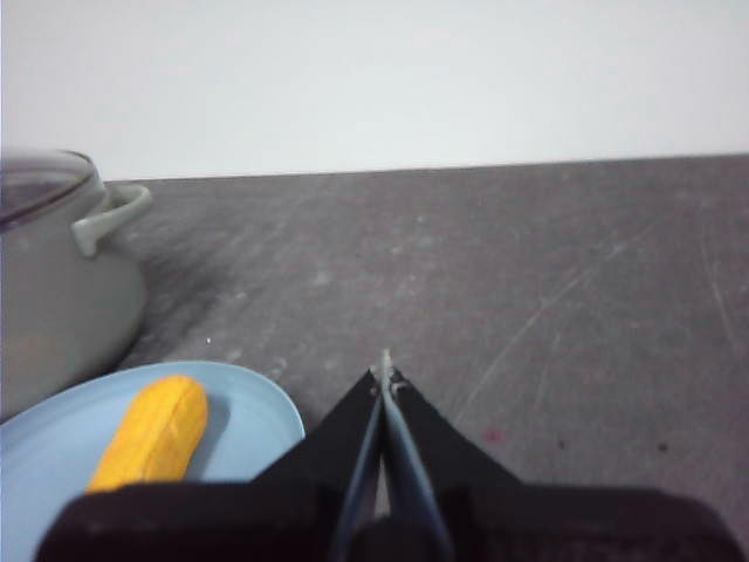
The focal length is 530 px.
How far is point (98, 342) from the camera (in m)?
0.36
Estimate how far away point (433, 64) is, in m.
0.69
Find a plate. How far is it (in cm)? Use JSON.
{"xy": [253, 404], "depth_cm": 33.2}
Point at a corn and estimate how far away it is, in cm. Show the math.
Pixel: (151, 434)
Opposite edges: (119, 425), (189, 460)
Span in pixels = sqrt((189 - 119)^2 + (460 - 425)^2) = 78 px
Physical span: about 4.1 cm
Distance from the camera = focal length * physical span / span in pixels = 530 * 4.1 / 78 = 27.9 cm
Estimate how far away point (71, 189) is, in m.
0.34
